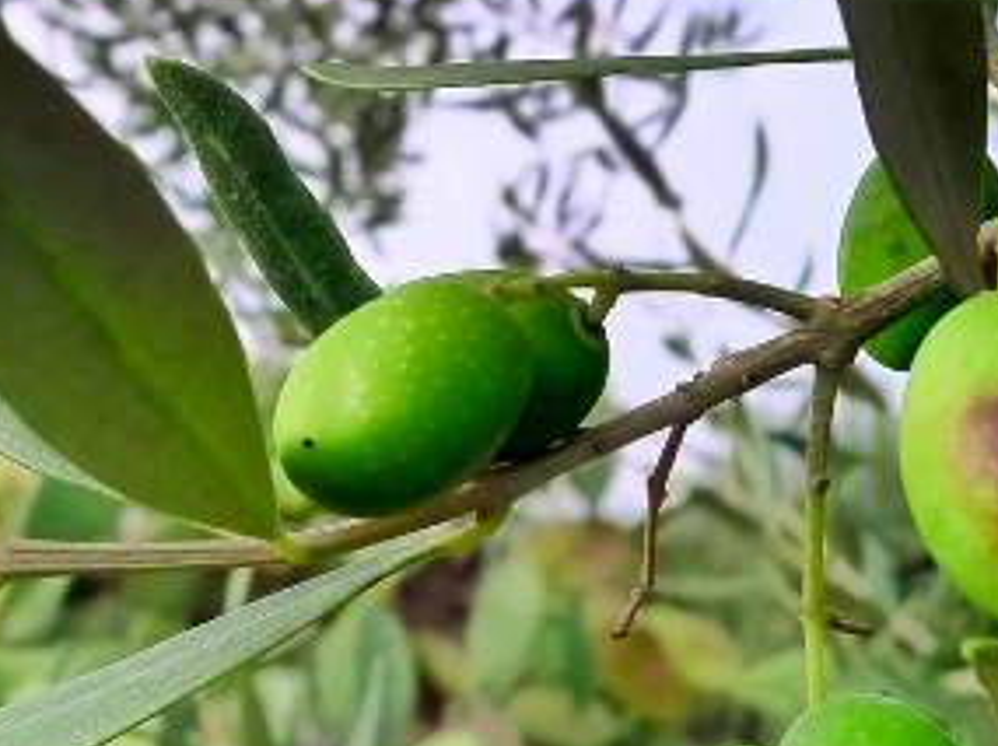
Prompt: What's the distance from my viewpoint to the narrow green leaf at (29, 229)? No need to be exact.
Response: 0.11 m

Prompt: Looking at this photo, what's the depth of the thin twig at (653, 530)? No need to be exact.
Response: 0.16 m

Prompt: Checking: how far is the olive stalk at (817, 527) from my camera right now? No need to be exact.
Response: 0.15 m

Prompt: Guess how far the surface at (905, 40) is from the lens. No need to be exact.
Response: 0.12 m

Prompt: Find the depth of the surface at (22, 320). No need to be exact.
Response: 0.12 m

